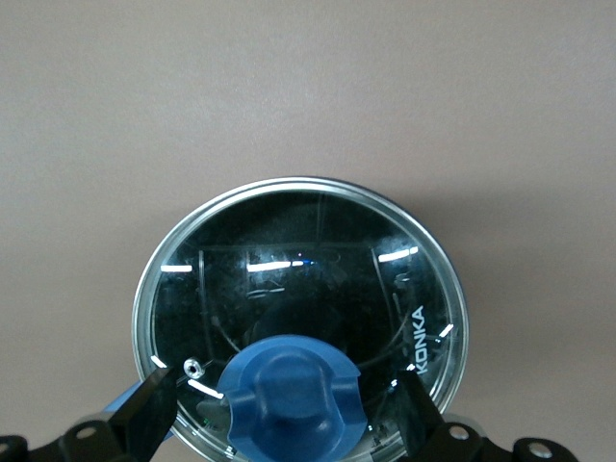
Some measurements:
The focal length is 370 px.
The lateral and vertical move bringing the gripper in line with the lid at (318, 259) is 1.4 cm right and 4.8 cm up.
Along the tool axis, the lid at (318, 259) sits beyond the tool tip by 2.6 cm.
